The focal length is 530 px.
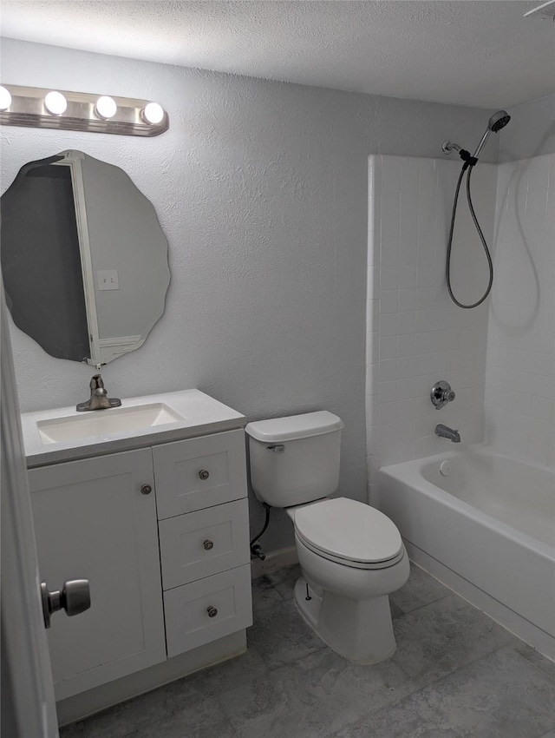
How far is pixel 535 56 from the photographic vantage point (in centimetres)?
194

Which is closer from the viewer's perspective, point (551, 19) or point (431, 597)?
point (551, 19)

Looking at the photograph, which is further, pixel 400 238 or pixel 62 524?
pixel 400 238

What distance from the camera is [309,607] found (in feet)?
7.22

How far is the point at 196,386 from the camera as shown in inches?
86.8

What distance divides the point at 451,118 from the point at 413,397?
1.38 m

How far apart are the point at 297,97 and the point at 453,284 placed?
46.8 inches

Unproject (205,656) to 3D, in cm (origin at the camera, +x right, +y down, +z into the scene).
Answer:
(-26, 105, 192)

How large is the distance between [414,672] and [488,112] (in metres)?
2.56

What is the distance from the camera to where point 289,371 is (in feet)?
7.88

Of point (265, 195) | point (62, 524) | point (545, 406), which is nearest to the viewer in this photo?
point (62, 524)

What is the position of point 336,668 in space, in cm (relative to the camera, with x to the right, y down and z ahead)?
(21, 108, 191)

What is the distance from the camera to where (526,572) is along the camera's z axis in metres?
1.98

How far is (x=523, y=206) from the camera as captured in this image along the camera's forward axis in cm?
263

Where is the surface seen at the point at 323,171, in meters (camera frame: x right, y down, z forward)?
(0.20, -0.86, 2.32)

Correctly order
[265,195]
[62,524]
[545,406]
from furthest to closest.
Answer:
[545,406], [265,195], [62,524]

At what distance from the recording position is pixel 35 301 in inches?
73.1

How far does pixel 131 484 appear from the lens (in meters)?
1.64

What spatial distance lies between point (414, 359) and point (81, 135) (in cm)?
179

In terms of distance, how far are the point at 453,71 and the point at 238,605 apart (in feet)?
7.23

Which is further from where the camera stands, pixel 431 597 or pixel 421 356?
pixel 421 356

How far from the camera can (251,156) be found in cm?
215

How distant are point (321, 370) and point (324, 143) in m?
1.00
